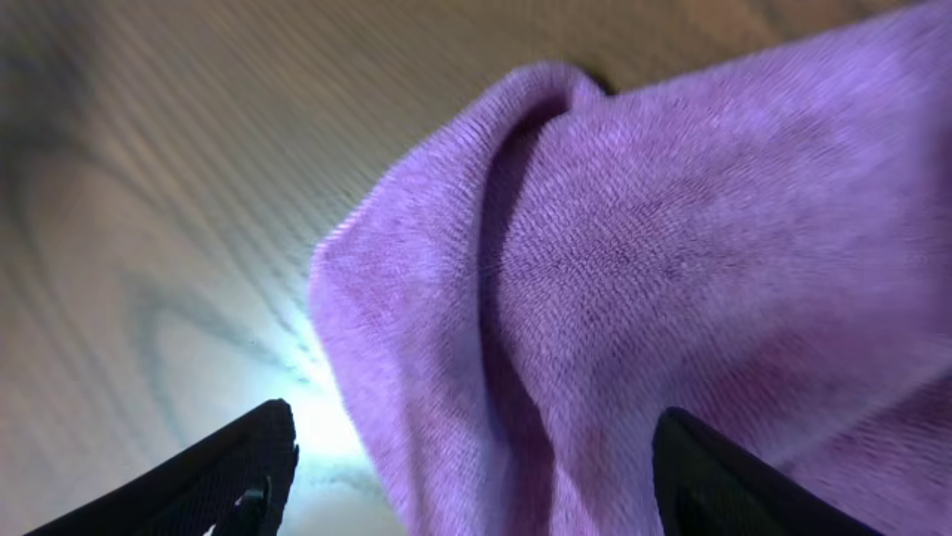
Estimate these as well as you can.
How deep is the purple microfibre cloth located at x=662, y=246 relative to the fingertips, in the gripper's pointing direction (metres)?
0.06 metres
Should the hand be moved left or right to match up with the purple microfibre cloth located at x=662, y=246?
right
